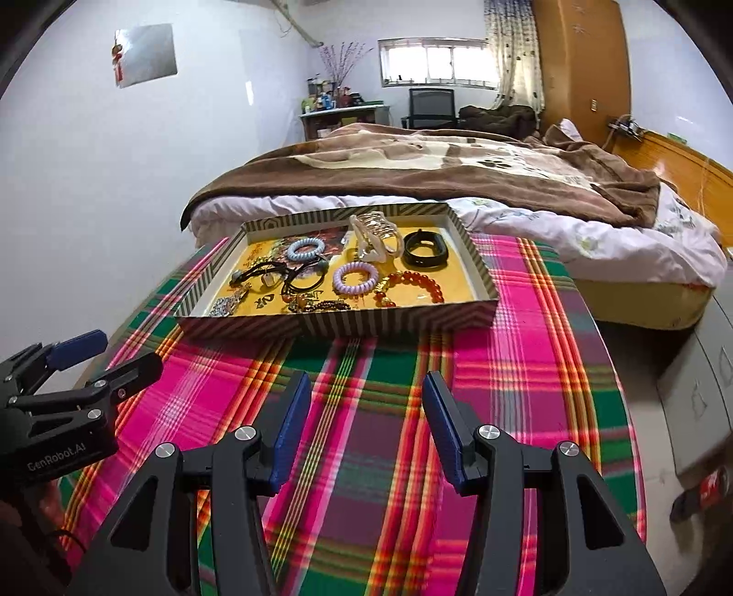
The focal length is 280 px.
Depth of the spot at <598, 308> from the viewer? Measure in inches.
22 inches
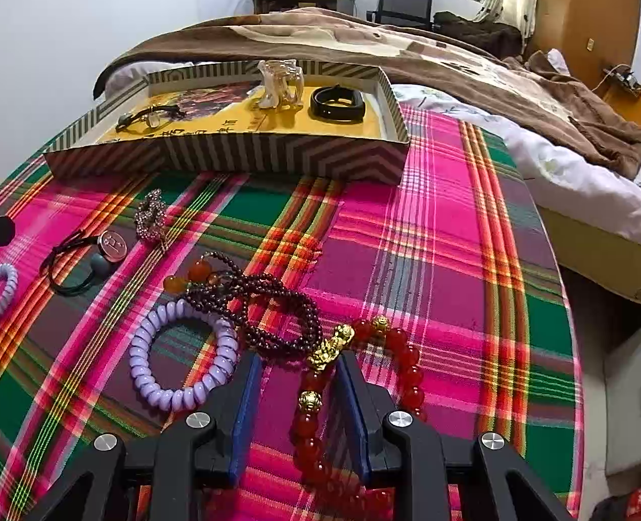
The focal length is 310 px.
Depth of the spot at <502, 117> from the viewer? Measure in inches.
20 inches
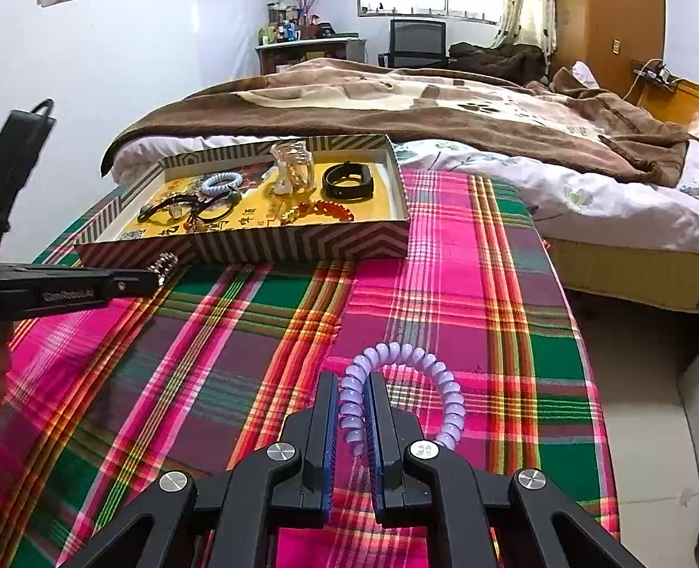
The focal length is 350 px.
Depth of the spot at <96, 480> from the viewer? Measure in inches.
5 inches
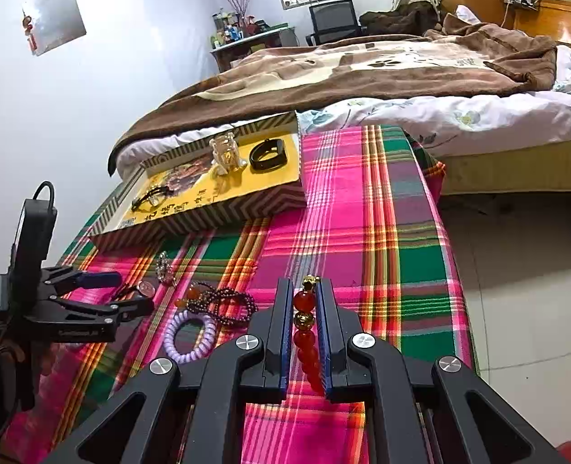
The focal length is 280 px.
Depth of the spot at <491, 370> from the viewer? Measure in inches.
19 inches
